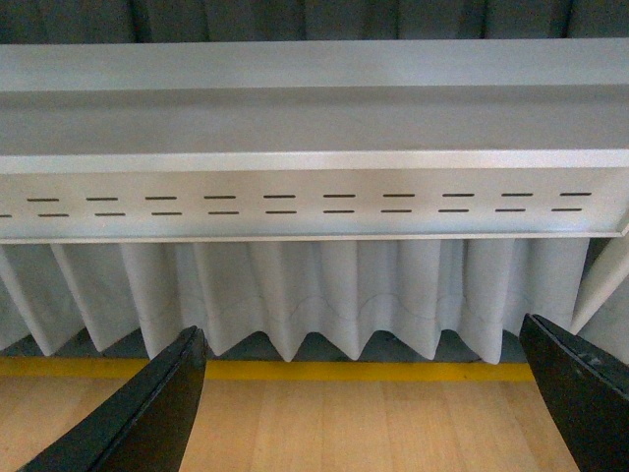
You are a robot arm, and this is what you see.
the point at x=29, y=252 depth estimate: 27.5 inches.
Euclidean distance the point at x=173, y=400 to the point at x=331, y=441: 26.5 inches.
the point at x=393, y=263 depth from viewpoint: 28.7 inches.
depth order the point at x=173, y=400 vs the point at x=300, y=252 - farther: The point at x=300, y=252.
